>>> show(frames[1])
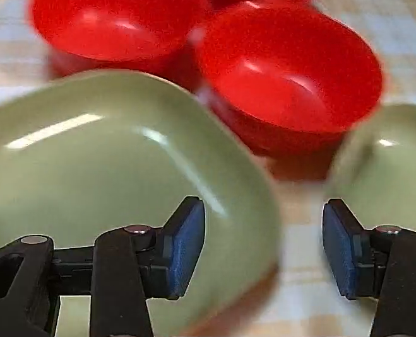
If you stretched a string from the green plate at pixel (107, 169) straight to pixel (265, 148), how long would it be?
Approx. 9.2cm
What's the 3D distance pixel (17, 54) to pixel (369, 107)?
Approx. 24.8cm
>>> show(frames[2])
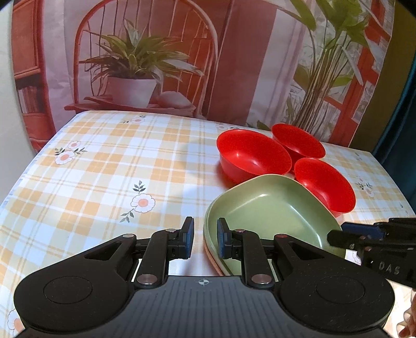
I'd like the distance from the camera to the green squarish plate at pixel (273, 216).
Approx. 21.3cm
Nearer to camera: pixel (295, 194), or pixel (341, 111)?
Pixel (295, 194)
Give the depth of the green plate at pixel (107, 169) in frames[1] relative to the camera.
Approx. 26.0cm
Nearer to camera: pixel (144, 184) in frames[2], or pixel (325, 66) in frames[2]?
Pixel (144, 184) in frames[2]
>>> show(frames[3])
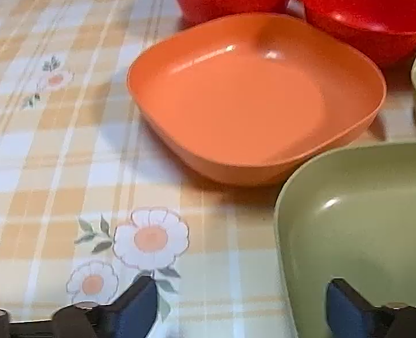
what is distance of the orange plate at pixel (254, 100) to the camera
Approx. 29.5cm
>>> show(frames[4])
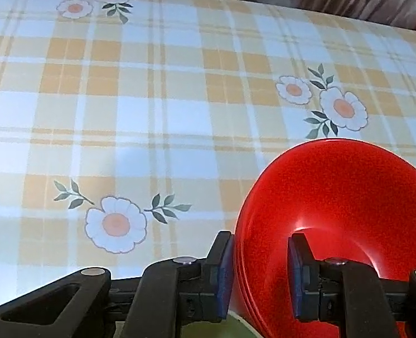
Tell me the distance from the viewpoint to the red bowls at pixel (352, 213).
Approx. 20.9cm
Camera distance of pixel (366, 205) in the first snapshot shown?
Approx. 27.1cm
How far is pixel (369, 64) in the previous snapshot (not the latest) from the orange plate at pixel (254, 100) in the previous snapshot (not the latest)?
Approx. 8.4cm
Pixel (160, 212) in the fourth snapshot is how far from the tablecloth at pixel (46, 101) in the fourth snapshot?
Approx. 9.8cm
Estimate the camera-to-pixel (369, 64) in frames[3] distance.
Approx. 26.8cm
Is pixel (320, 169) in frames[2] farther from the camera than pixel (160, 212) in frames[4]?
Yes
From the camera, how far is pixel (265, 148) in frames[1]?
Approx. 27.3cm
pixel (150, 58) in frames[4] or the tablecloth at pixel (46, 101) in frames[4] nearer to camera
The tablecloth at pixel (46, 101) in frames[4]
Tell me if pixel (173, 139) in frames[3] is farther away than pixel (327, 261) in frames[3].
Yes
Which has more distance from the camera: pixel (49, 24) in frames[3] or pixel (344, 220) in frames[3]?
Pixel (49, 24) in frames[3]
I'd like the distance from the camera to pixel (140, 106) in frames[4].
Approx. 25.3cm
